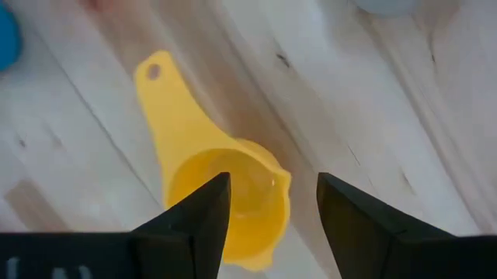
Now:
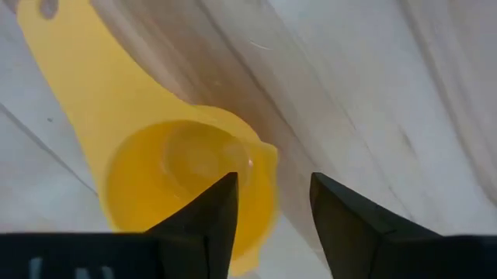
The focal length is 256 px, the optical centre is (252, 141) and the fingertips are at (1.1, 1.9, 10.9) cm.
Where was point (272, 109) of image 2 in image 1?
[293, 145]
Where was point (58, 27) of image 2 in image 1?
[158, 86]
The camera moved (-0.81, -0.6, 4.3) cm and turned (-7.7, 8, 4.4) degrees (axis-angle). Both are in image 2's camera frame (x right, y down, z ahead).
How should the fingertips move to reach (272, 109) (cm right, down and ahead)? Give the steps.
In image 1: (293, 145)
Lens distortion: small
Without the rotation = (293, 145) rotated by (7.7, -8, -4.4) degrees = (256, 109)
Parallax in x = 256 - 272 = -16 px
Pixels from centre = 256 - 252 = 4 px
Depth = (focal length * move right - pixels from centre * move ahead) / parallax = (256 * (-0.81) - 4 * 4.3) / (-16) = (-207.36 - 17.2) / (-16) = -224.56 / (-16) = 14.0 cm
Right of the camera = (x - centre x) * depth / focal length = (272 - 252) * 14.0 / 256 = 1.1 cm
Down from the camera = (y - centre y) * depth / focal length = (109 - 141) * 14.0 / 256 = -1.8 cm
Offset = (right, down, depth) - fingertips = (1.1, -1.8, 14.0) - (1.1, 1.9, 10.9) = (0.0, -3.7, 3.1) cm
Between the fingers? no
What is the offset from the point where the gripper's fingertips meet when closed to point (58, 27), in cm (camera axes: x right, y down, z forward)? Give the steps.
In image 1: (158, 86)
Lens distortion: small
Without the rotation = (158, 86) rotated by (7.7, -8, -4.4) degrees = (104, 53)
Parallax in x = 104 - 58 = 46 px
Pixels from centre = 104 - 252 = -148 px
Depth = (focal length * move right - pixels from centre * move ahead) / parallax = (256 * (-0.81) - (-148) * 4.3) / 46 = (-207.36 - (-636.4)) / 46 = 429.04 / 46 = 9.3 cm
Right of the camera = (x - centre x) * depth / focal length = (58 - 252) * 9.3 / 256 = -7.0 cm
Down from the camera = (y - centre y) * depth / focal length = (27 - 141) * 9.3 / 256 = -4.1 cm
Offset = (right, down, depth) - fingertips = (-7.0, -4.1, 9.3) - (1.1, 1.9, 10.9) = (-8.1, -6.0, -1.6) cm
Between the fingers? no
